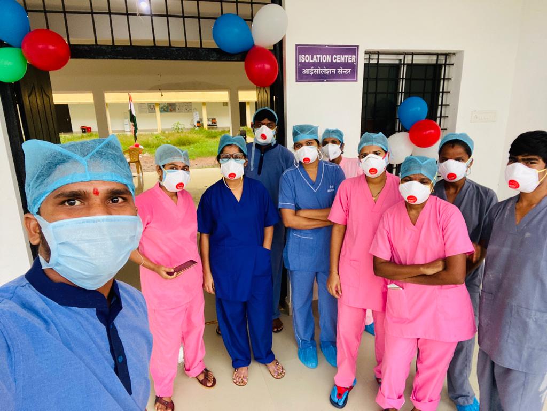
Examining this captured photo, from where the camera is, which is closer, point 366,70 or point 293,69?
point 293,69

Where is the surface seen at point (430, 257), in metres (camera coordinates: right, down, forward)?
(0.79, 0.26, 1.59)

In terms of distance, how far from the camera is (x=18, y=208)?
240cm

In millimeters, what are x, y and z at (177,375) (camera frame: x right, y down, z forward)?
(-700, 1243, 2295)

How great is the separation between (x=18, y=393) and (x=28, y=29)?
2374 millimetres

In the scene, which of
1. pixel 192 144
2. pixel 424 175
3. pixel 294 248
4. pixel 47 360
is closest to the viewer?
pixel 47 360

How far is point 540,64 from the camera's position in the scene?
115 inches

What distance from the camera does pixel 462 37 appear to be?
295 centimetres

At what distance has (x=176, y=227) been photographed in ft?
6.22

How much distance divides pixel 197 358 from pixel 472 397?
1.76m

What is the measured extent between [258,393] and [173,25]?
5.09m

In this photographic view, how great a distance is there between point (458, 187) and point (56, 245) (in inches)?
78.6

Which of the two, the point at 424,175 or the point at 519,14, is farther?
the point at 519,14

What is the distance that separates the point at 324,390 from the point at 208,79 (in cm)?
866

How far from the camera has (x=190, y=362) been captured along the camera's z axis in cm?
217

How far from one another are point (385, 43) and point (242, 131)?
272 inches

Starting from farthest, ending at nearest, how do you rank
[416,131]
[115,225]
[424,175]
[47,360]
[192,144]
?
[192,144] → [416,131] → [424,175] → [115,225] → [47,360]

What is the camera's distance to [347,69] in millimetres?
2775

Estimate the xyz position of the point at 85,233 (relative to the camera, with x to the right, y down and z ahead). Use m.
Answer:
(-0.47, 0.07, 0.78)

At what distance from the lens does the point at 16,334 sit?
2.11ft

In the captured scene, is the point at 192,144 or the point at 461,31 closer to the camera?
the point at 461,31

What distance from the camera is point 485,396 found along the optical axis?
1604 mm

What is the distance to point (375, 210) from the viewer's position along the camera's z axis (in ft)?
6.13
